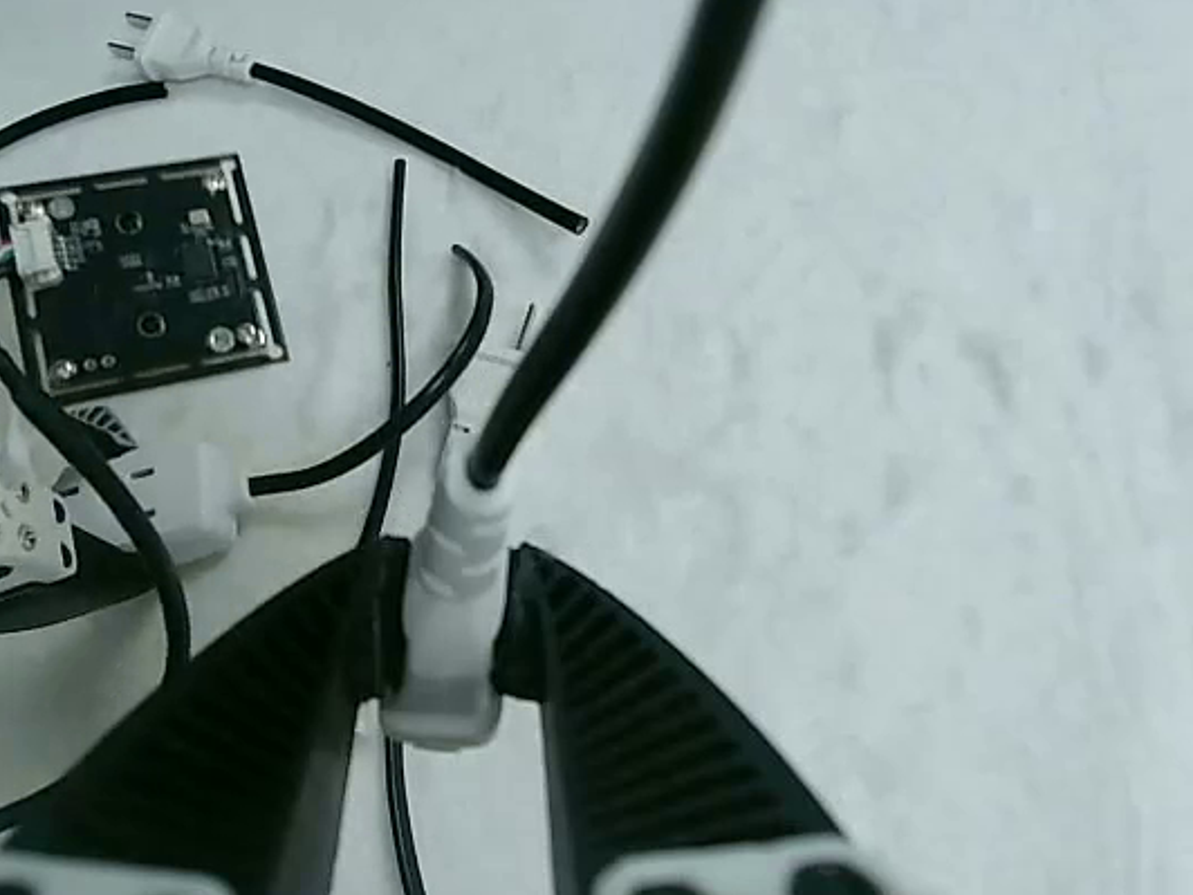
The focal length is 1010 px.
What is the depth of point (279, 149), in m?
0.323
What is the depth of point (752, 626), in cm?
24.8
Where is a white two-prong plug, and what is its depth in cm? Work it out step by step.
Pixel: (454, 633)
Opposite edges: (405, 591), (505, 598)
Size in the image = sqrt((505 - 405)^2 + (598 - 591)^2) = 100 px
Real size ≈ 1.3 cm
Depth = focal length * real size / size in the image = 1010 * 1.3 / 100 = 13.1 cm
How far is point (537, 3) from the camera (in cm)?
32.3
